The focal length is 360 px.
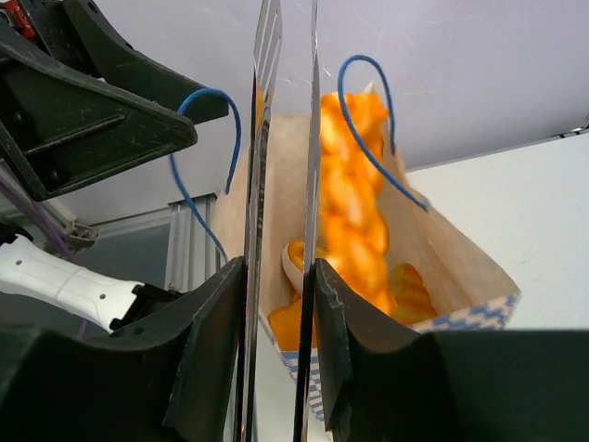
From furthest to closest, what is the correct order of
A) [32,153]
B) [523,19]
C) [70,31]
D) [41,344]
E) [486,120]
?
[486,120]
[523,19]
[70,31]
[32,153]
[41,344]

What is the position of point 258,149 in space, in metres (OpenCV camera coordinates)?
(-0.014, -0.028, 0.142)

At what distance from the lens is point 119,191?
0.675m

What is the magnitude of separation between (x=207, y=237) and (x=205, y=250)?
0.097ft

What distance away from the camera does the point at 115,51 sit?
243mm

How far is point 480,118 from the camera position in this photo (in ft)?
2.176

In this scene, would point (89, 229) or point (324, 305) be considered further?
point (89, 229)

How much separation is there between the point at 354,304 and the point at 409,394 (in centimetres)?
5.6

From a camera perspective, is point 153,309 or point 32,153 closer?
point 32,153

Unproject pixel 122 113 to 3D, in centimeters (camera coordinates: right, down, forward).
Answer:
(-8.3, -5.2, 17.6)

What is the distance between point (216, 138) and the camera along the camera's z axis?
2.036 ft

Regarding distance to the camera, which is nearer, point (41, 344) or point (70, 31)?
point (41, 344)

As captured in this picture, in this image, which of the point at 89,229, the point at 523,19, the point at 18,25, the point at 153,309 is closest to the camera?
the point at 18,25

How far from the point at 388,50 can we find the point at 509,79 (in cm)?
23.3

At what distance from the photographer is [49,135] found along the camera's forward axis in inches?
6.95

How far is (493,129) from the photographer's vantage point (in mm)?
689

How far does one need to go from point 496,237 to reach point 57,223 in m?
0.759

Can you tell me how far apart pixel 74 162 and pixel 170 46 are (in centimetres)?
37.9

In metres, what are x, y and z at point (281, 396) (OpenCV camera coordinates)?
(-0.017, 0.229, 0.467)

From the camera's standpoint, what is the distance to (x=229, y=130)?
611mm

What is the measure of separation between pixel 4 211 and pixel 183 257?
291mm

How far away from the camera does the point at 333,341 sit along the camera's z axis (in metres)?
0.081

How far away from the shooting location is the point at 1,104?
0.536ft
